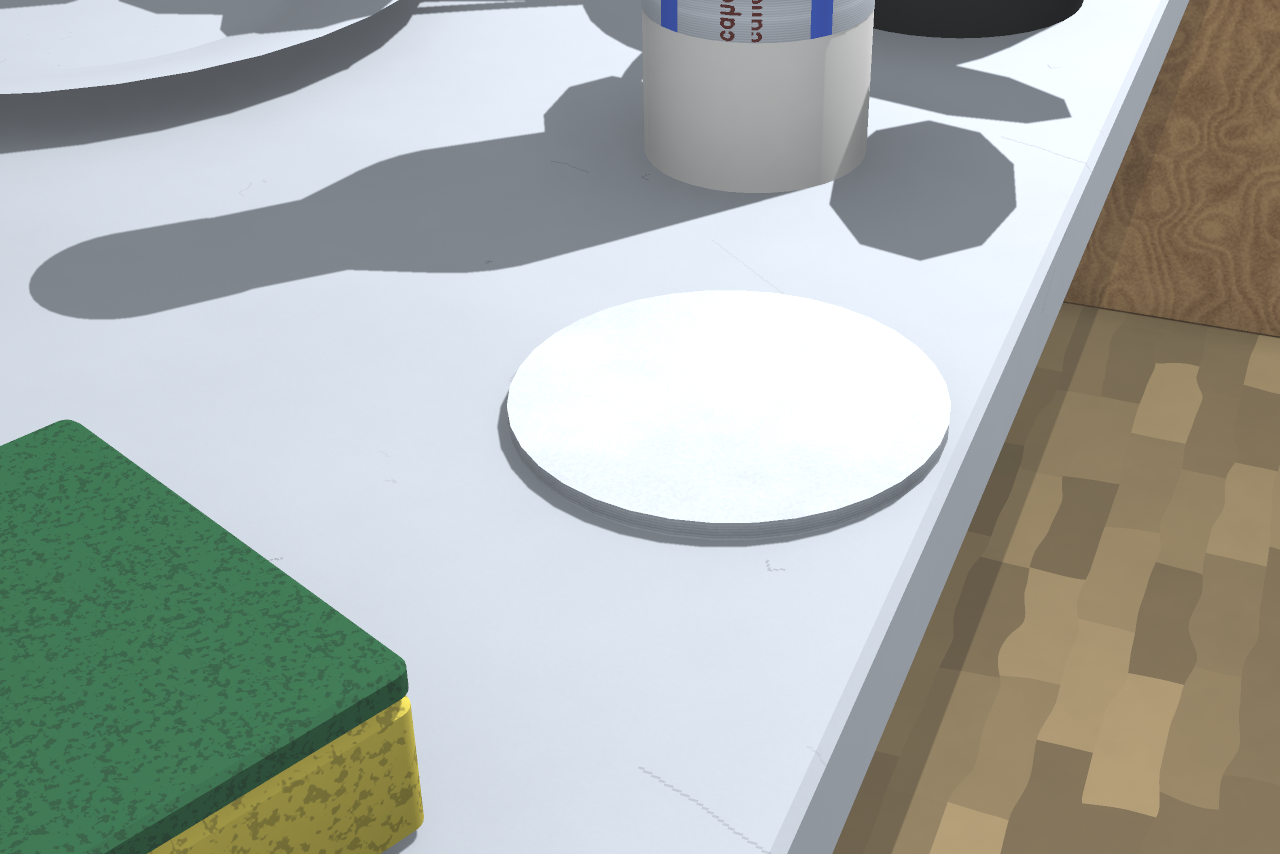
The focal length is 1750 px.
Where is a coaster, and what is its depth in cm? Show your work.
Position in the image: (728, 415)
Opposite edges: (507, 415), (949, 415)
Size in pixels = 949 − 507 = 442 px
True size ≈ 8.9 cm
Depth = focal length × true size ÷ size in pixels = 1750 × 8.9 ÷ 442 = 35.2 cm
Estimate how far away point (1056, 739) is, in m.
1.29
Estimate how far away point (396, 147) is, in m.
0.48
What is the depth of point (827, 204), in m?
0.44
